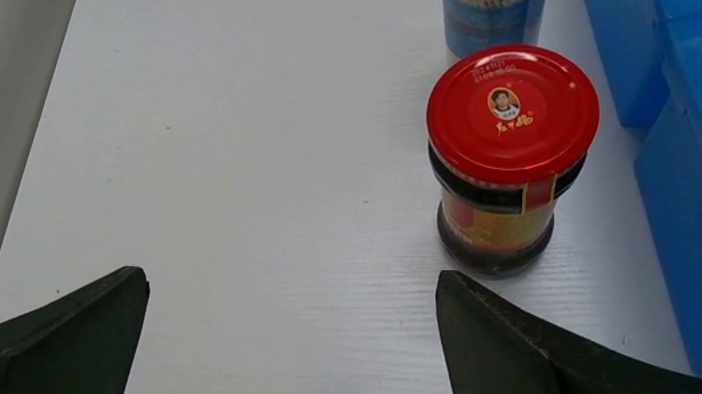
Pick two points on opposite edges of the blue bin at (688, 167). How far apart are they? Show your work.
Physical size ~ 16.9 cm
Edges: (689, 19), (689, 357)
Size in the image = 357 - 19 = 338 px
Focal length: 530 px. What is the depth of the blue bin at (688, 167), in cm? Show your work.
Distance = focal length * physical size / size in the image = 530 * 16.9 / 338 = 26.5 cm
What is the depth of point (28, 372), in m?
0.090
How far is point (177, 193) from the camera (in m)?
0.404
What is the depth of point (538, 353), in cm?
8.5
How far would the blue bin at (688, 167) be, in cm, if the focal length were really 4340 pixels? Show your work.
Distance = focal length * physical size / size in the image = 4340 * 16.9 / 338 = 217.0 cm
